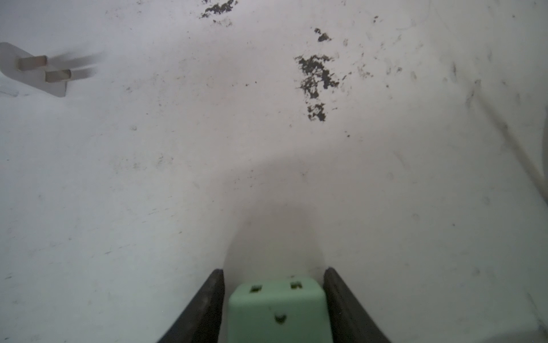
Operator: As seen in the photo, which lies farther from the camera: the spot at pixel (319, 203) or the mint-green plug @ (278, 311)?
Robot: The spot at pixel (319, 203).
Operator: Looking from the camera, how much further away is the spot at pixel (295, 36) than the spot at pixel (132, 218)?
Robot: 2.8 cm.
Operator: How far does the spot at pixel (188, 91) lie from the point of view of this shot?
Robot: 12.6 cm.
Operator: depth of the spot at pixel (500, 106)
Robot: 11.7 cm.
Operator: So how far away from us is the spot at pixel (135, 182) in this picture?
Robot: 11.2 cm.
